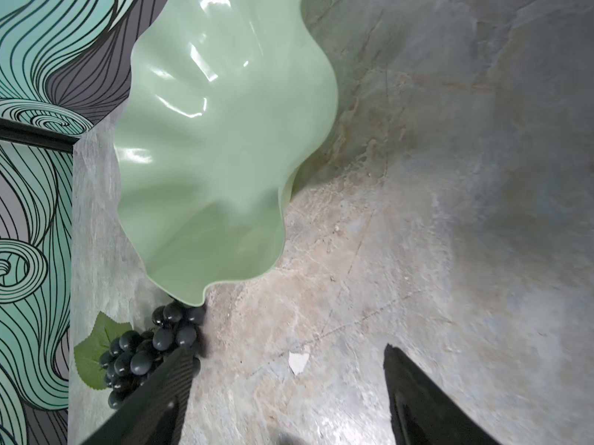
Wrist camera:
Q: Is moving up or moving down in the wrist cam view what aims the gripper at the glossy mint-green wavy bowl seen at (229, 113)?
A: Up.
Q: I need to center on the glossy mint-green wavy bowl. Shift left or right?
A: Left.
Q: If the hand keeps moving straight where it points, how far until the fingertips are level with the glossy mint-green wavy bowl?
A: Around 0.204 m.
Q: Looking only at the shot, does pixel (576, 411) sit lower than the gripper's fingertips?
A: Yes.
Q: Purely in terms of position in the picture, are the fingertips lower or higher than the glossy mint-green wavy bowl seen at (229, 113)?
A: Lower.
